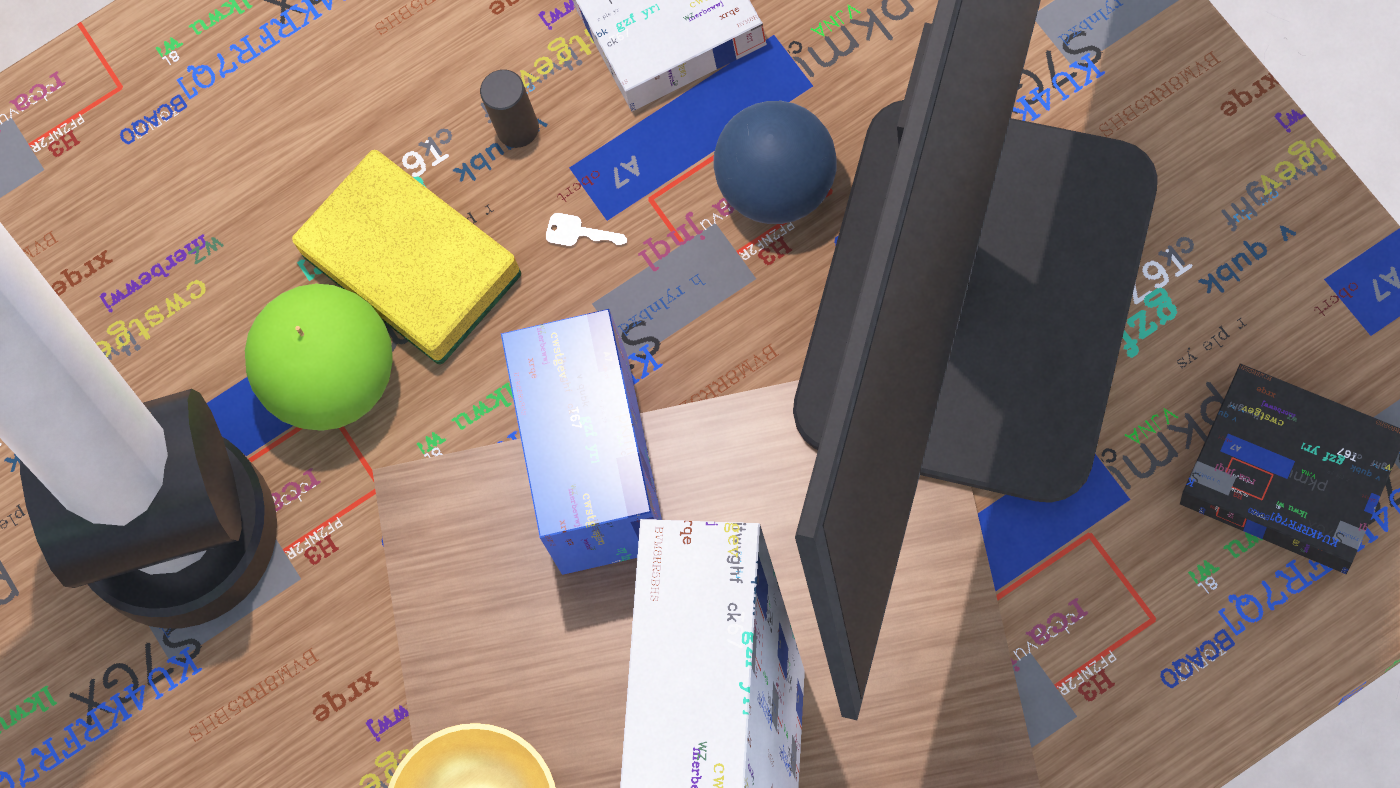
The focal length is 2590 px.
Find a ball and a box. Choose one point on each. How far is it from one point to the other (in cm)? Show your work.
Ball: at (775, 162), depth ≈ 144.5 cm
Box: at (1293, 468), depth ≈ 140.1 cm
Gap across the image ≈ 32.6 cm
Depth gap = 144.5 - 140.1 = 4.4 cm
Straight-line distance = sqrt(gap across the image^2 + depth gap^2) = sqrt(32.6^2 + 4.4^2) = 32.9 cm
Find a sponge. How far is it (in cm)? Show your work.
Position in the image: (407, 256)
Opposite edges: (331, 194), (484, 316)
Size in the image = sqrt((484 - 331)^2 + (316 - 194)^2) = 196 px
Physical size ≈ 11.7 cm
Distance from the camera = focal length * physical size / size in the image = 2590 * 11.7 / 196 = 154.6 cm
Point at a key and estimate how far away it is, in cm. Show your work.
Position in the image: (575, 231)
Opposite edges: (548, 227), (627, 240)
Size in the image = sqrt((627 - 548)^2 + (240 - 227)^2) = 80 px
Physical size ≈ 4.7 cm
Distance from the camera = focal length * physical size / size in the image = 2590 * 4.7 / 80 = 152.2 cm
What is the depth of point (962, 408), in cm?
144.5
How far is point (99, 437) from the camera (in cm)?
128.1
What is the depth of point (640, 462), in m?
1.382
